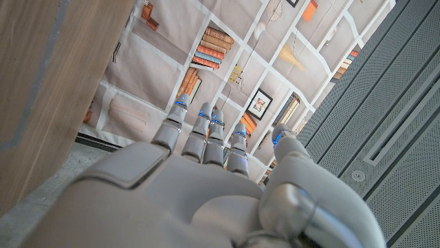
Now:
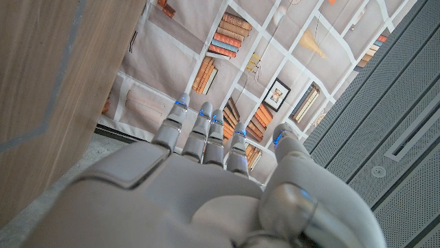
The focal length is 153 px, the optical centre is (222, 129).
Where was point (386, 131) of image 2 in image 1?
[364, 138]
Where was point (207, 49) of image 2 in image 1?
[191, 61]
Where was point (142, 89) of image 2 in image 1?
[126, 98]
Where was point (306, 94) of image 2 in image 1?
[287, 103]
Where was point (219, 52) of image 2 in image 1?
[203, 63]
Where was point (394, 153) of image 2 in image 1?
[372, 158]
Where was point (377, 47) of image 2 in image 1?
[350, 61]
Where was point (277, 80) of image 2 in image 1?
[259, 90]
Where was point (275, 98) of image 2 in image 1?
[258, 107]
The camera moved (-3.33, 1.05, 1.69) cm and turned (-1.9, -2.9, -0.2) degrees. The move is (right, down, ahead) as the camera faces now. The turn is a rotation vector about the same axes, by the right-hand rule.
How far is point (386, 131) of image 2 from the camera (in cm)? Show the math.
In image 1: (364, 138)
Lens distortion: small
Corrected for the turn = (364, 138) rotated by (1.9, 2.9, 0.2) degrees = (379, 134)
Disparity in x = 379 - 386 = -7 px, too small to triangulate
Depth ~ 108.6 cm
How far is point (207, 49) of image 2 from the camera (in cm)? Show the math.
In image 1: (191, 61)
Lens distortion: small, but non-square pixels can throw off triangulation
Depth ~ 55.0 cm
